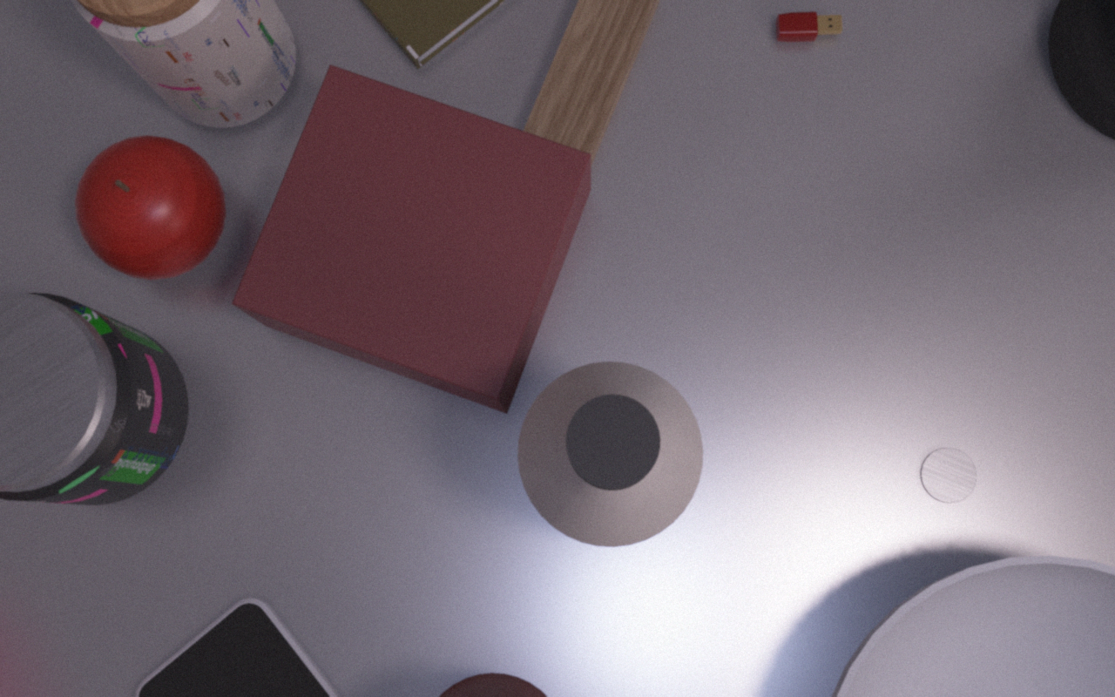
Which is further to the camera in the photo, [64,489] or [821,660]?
[821,660]

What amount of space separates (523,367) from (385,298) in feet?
0.257

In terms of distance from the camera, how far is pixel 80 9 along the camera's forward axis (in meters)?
0.486

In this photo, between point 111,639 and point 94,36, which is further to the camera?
point 94,36

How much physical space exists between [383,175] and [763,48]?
0.201m

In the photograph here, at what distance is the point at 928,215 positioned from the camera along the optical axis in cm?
57.7

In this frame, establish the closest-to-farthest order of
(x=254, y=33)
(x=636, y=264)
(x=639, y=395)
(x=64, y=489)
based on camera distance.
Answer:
(x=639, y=395)
(x=64, y=489)
(x=254, y=33)
(x=636, y=264)

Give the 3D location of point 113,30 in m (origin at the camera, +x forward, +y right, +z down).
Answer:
(0.484, -0.178, -0.127)

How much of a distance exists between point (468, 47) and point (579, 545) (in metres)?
0.249

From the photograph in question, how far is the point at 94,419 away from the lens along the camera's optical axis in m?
0.475

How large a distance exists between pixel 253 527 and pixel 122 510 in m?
0.063

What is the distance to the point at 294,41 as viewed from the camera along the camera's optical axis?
1.967 feet

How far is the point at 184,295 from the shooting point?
581mm

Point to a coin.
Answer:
[948,475]

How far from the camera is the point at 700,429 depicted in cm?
56.4

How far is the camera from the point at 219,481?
22.31 inches

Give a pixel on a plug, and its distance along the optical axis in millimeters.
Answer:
(806,26), 582 millimeters

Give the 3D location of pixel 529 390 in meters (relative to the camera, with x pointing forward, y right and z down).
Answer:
(0.569, -0.013, 0.020)

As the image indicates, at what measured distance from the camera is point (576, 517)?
0.421 metres
